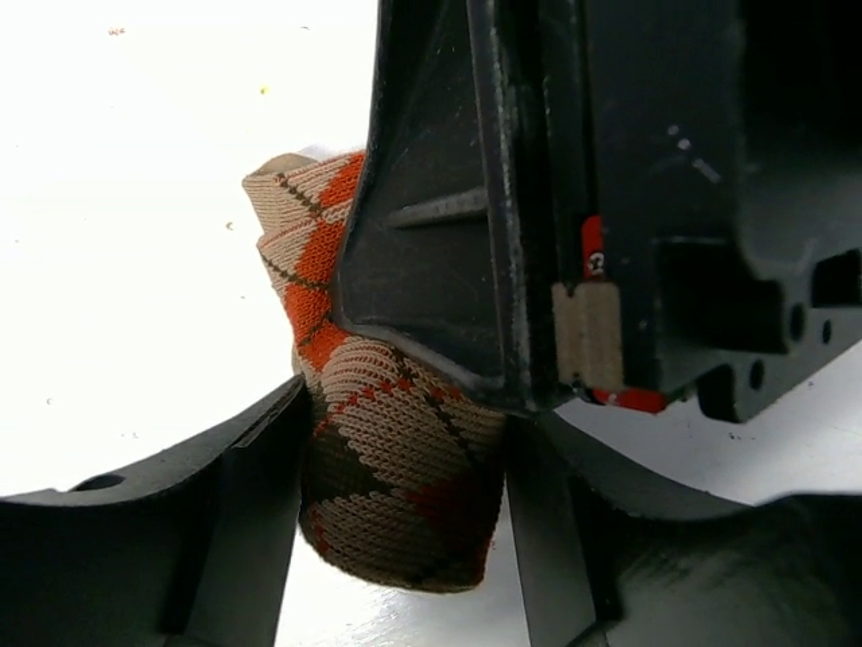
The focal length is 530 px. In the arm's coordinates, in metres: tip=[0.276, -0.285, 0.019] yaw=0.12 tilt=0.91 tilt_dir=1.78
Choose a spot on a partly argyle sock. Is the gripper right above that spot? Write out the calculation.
Partly argyle sock: pixel (402, 472)
Where the gripper would land: (408, 389)
Error right in the picture: about 0.008 m
Error up in the picture: about -0.010 m
Picture right, in the arm's axes = (cos(yaw), sin(yaw)) = (cos(0.12), sin(0.12)) = (0.993, 0.120)
Picture up, in the arm's axes = (-sin(yaw), cos(yaw)) = (-0.120, 0.993)
Move = error right * picture right + error up * picture up = 0.008 * (0.993, 0.120) + (-0.010) * (-0.120, 0.993) = (0.009, -0.009) m
New position = tip + move = (0.276, -0.285) + (0.009, -0.009) = (0.285, -0.294) m
Length of the move = sqrt(0.009^2 + (-0.009)^2) = 0.013 m
Lined up (within 0.02 m)? 0.013 < 0.02, so yes
